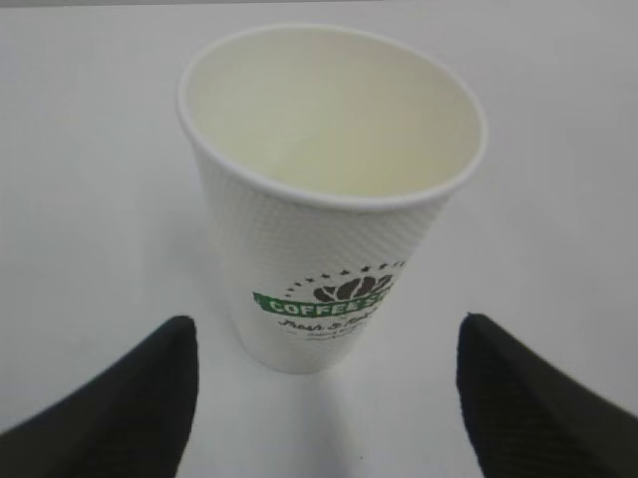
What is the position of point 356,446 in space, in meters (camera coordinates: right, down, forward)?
(0.014, 0.087, 0.192)

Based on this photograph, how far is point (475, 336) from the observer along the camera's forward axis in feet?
0.351

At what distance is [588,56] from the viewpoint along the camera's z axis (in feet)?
1.500

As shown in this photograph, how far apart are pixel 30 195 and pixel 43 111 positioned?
7.5cm

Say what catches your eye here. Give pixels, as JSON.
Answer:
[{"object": "upright cup", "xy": [329, 189]}]

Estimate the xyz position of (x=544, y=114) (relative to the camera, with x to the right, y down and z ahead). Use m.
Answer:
(0.172, -0.083, 0.378)

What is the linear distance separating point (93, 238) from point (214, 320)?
7.7 centimetres

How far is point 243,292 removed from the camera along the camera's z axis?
0.169m

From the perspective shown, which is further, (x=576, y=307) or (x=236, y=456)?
(x=576, y=307)

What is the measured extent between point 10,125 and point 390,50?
241 mm

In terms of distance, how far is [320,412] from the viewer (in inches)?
7.85

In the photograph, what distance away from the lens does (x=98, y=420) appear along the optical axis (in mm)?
75

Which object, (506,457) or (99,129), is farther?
(99,129)

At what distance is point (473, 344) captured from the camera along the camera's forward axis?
0.354 ft

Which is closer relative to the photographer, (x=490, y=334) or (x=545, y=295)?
(x=490, y=334)

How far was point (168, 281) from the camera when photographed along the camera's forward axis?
0.233 meters

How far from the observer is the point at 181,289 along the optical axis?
231 millimetres

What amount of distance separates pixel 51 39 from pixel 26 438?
36.8 cm
